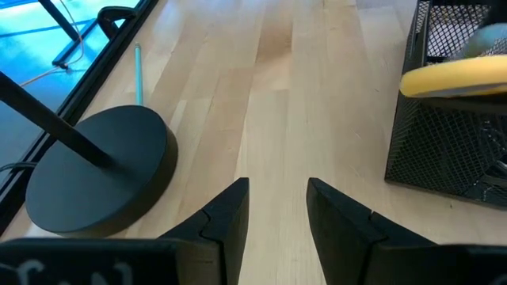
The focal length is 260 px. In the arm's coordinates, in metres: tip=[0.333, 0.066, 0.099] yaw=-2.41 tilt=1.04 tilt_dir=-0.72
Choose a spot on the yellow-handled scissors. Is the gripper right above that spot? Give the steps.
Yellow-handled scissors: at (455, 78)
Going straight down, the gripper lands at: (300, 260)
Offset right in the picture ≈ 0.098 m
Offset up in the picture ≈ 0.060 m
Picture right, in the arm's axes = (cos(yaw), sin(yaw)) = (cos(-2.41), sin(-2.41)) = (-0.744, -0.668)
Picture up, in the arm's axes = (-sin(yaw), cos(yaw)) = (0.668, -0.744)
Move = offset right × picture right + offset up × picture up = 0.098 × (-0.744, -0.668) + 0.060 × (0.668, -0.744) = (-0.033, -0.110) m
New position = tip + move = (0.333, 0.066) + (-0.033, -0.110) = (0.300, -0.044) m
Distance to move = √((-0.033)² + (-0.110)²) = 0.115 m
Lined up (within 0.02 m)? 0.115 ≥ 0.02, so no
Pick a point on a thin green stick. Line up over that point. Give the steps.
Thin green stick: at (139, 70)
Going straight down, the gripper lands at: (300, 260)
Offset right in the picture ≈ -0.213 m
Offset up in the picture ≈ 0.282 m
Picture right, in the arm's axes = (cos(yaw), sin(yaw)) = (cos(-2.41), sin(-2.41)) = (-0.744, -0.668)
Picture up, in the arm's axes = (-sin(yaw), cos(yaw)) = (0.668, -0.744)
Move = offset right × picture right + offset up × picture up = -0.213 × (-0.744, -0.668) + 0.282 × (0.668, -0.744) = (0.347, -0.068) m
New position = tip + move = (0.333, 0.066) + (0.347, -0.068) = (0.680, -0.002) m
Distance to move = √(0.347² + (-0.068)²) = 0.354 m
Lined up before moving (within 0.02 m)? 0.354 ≥ 0.02, so no
